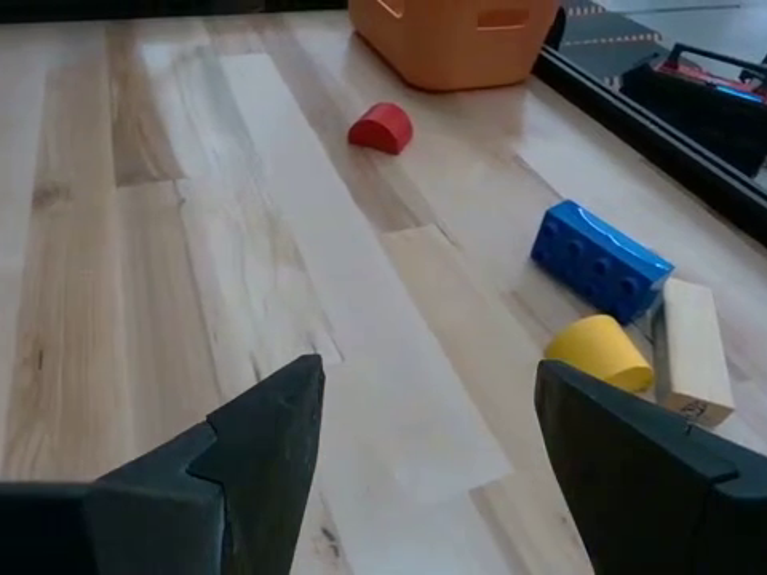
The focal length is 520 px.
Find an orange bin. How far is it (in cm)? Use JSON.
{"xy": [460, 45], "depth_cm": 39.5}
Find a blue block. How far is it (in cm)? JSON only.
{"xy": [585, 253], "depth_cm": 25.8}
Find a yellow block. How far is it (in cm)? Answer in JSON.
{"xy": [592, 345], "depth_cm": 22.2}
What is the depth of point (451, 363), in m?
0.23
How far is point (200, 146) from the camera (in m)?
0.34
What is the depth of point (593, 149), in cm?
38.5
